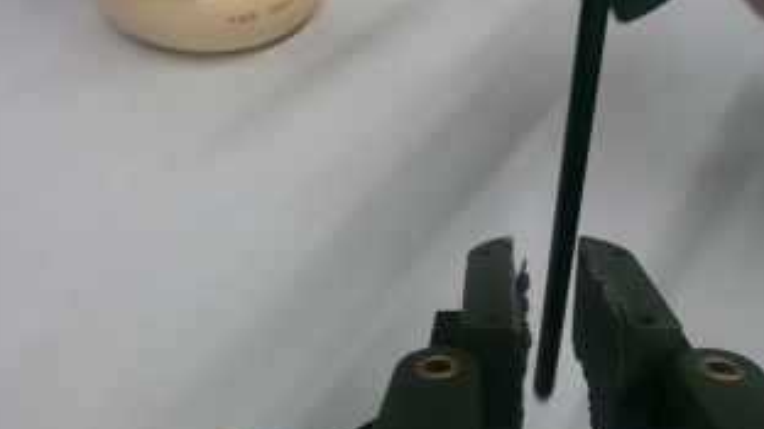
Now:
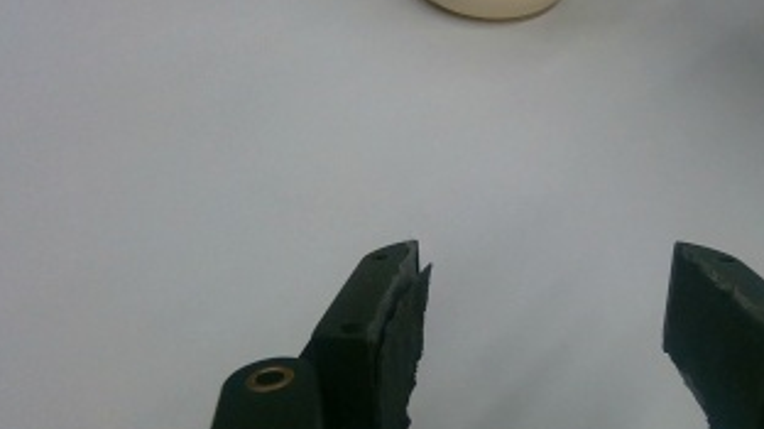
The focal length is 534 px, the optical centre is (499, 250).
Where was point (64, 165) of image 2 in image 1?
out of view
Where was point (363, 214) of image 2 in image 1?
[16, 364]
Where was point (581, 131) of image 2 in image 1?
[335, 186]
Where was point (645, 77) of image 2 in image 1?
[419, 100]
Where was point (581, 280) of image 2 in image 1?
[328, 399]
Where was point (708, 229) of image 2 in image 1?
hidden
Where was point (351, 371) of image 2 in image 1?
on the gripper
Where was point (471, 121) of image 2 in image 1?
[188, 196]
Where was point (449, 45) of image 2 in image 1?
[164, 92]
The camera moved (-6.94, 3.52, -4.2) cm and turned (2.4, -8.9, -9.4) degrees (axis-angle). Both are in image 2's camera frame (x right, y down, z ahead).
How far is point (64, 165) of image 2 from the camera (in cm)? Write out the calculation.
Same point in image 1: out of view, so can't triangulate
Depth by eye ≈ 22.6 cm
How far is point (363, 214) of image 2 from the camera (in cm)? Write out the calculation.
Same point in image 1: (16, 364)
Lens distortion: small
Corrected for the turn = (16, 364) rotated by (-2.4, 8.9, 9.4) degrees = (135, 307)
Parallax in x = 135 - 363 = -228 px
Pixels from centre = 135 - 499 = -364 px
Depth = (focal length · move right - pixels from centre · move ahead) / parallax = (534 · (-6.94) - (-364) · (-4.2)) / (-228) = (-3705.96 - 1528.8) / (-228) = -5234.76 / (-228) = 23.0 cm
